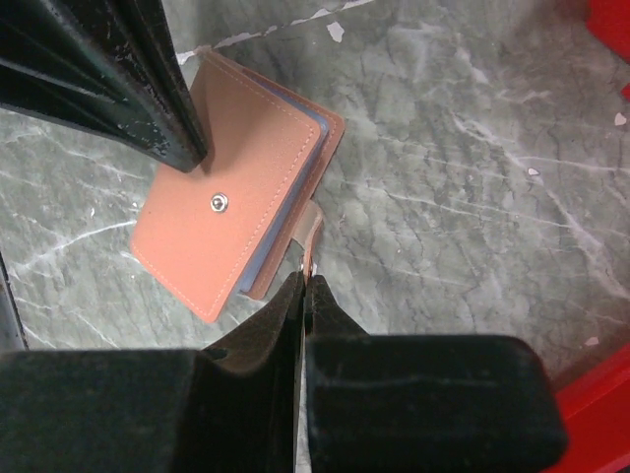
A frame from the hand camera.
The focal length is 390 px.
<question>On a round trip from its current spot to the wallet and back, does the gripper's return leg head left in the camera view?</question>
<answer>No.</answer>
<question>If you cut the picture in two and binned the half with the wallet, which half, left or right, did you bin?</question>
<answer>Left.</answer>
